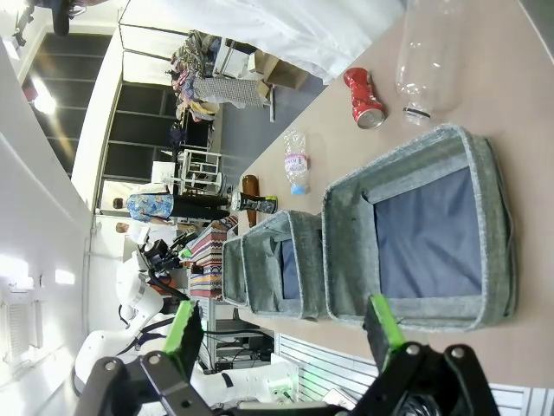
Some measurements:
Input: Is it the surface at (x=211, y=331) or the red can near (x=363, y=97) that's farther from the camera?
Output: the surface at (x=211, y=331)
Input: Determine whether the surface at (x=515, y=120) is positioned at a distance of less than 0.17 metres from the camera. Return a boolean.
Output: false
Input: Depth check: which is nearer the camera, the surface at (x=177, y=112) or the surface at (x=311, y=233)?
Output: the surface at (x=311, y=233)
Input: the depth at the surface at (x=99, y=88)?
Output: about 4.89 metres
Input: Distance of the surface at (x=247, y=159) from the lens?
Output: about 3.86 metres
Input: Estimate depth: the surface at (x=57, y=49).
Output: about 4.24 metres
